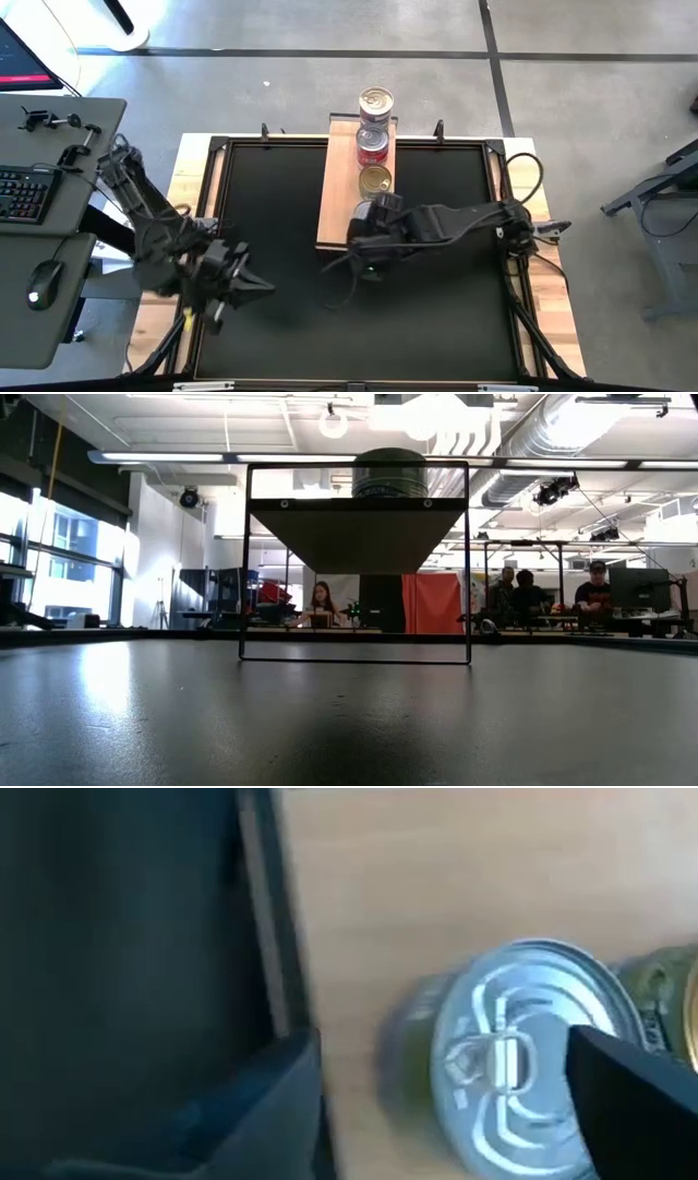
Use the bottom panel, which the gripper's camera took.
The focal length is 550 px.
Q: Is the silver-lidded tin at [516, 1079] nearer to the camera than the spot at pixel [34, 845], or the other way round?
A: silver-lidded tin at [516, 1079]
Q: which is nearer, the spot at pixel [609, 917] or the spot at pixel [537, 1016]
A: spot at pixel [537, 1016]
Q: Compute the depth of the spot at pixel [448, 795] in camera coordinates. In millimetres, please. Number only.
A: 259
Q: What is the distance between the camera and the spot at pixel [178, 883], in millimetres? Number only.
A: 366
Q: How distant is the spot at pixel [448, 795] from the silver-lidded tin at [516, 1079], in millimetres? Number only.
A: 139
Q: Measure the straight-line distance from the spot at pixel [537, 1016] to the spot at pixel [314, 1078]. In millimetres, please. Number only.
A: 144
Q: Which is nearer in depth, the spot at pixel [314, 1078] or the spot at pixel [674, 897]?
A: spot at pixel [314, 1078]
